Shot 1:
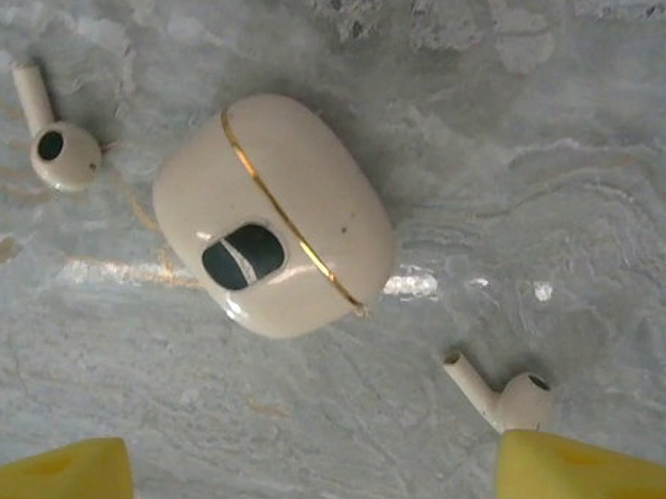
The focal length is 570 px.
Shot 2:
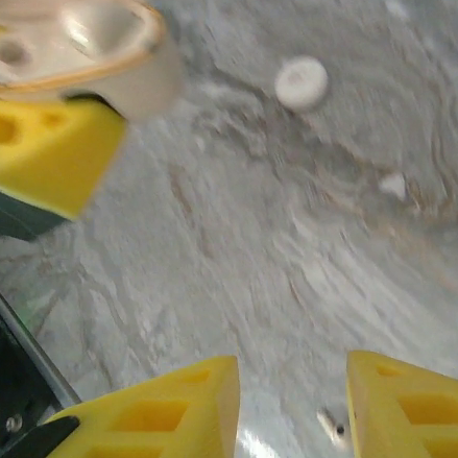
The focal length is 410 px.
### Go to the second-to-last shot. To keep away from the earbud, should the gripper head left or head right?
left

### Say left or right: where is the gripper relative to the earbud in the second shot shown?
right

